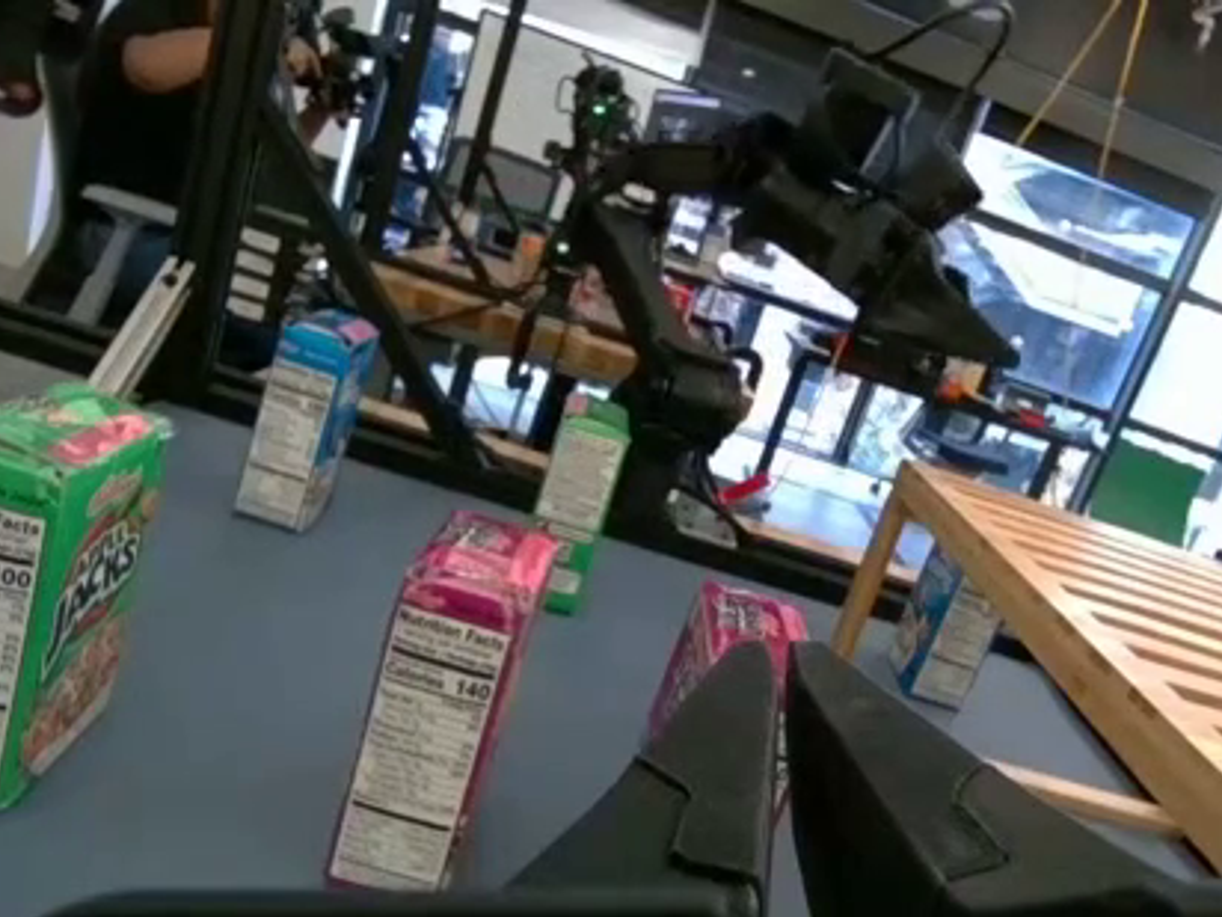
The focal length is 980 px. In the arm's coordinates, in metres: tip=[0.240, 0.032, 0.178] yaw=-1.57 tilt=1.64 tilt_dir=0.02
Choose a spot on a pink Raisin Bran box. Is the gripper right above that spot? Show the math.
Pink Raisin Bran box: pixel (479, 574)
Going straight down, the gripper lands: below the picture
Gap right in the picture ≈ -0.059 m
Gap up in the picture ≈ 0.186 m
Picture right, in the arm's axes = (cos(yaw), sin(yaw)) = (cos(-1.57), sin(-1.57)) = (0.001, -1.000)
Picture up, in the arm's axes = (-sin(yaw), cos(yaw)) = (1.000, 0.001)
Move = gap right × picture right + gap up × picture up = -0.059 × (0.001, -1.000) + 0.186 × (1.000, 0.001) = (0.186, 0.059) m
New position = tip + move = (0.240, 0.032) + (0.186, 0.059) = (0.426, 0.091) m
Distance to move = √(0.186² + 0.059²) = 0.195 m
Lined up (within 0.02 m)? 0.195 ≥ 0.02, so no
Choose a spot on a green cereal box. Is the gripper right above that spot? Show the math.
Green cereal box: pixel (43, 470)
Going straight down, the gripper lands: below the picture
Gap right in the picture ≈ -0.182 m
Gap up in the picture ≈ 0.167 m
Picture right, in the arm's axes = (cos(yaw), sin(yaw)) = (cos(-1.57), sin(-1.57)) = (0.001, -1.000)
Picture up, in the arm's axes = (-sin(yaw), cos(yaw)) = (1.000, 0.001)
Move = gap right × picture right + gap up × picture up = -0.182 × (0.001, -1.000) + 0.167 × (1.000, 0.001) = (0.167, 0.182) m
New position = tip + move = (0.240, 0.032) + (0.167, 0.182) = (0.407, 0.214) m
Distance to move = √(0.167² + 0.182²) = 0.247 m
Lined up (within 0.02 m)? 0.247 ≥ 0.02, so no
